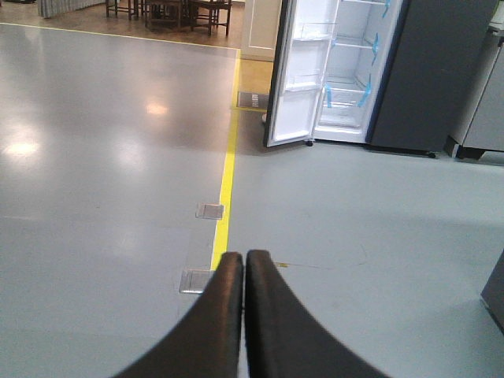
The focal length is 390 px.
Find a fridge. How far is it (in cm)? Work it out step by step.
Location: (373, 72)
Endpoints: (273, 70), (470, 75)
Size in pixels = √((470 − 273)² + (75 − 70)²) = 197 px
Real size ≈ 118.6 cm
Depth = focal length × real size ÷ size in pixels = 390 × 118.6 ÷ 197 = 234.8 cm
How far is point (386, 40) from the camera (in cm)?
230.2
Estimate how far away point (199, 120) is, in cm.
274.4
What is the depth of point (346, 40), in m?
2.716
